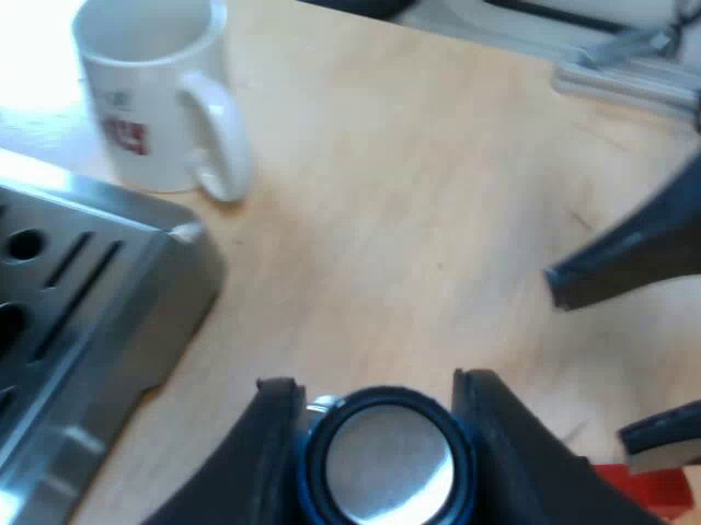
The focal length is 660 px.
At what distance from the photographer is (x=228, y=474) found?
0.08 meters

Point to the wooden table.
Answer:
(416, 219)

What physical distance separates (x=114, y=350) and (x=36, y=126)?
225mm

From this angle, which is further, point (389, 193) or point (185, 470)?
point (389, 193)

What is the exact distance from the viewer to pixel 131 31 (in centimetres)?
38.9

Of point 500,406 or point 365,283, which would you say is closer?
point 500,406

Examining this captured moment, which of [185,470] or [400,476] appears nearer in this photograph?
[400,476]

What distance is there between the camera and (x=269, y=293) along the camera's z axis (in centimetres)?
36.5

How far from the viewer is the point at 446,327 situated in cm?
35.5

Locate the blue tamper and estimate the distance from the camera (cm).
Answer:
(389, 465), 9.4 cm

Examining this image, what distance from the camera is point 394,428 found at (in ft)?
0.32

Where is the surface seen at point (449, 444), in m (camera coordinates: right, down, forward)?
(0.013, 0.024, 0.096)

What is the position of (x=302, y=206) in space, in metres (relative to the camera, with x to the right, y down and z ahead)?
(-0.035, -0.044, 0.403)

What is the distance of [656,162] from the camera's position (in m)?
0.43

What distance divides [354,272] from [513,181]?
12.5cm

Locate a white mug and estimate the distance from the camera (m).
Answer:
[163, 98], 0.346 m

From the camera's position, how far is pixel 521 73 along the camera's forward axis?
485 mm

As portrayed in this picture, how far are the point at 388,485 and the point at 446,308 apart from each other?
0.27 m

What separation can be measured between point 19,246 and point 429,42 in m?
0.33

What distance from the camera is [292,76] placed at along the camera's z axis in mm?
475
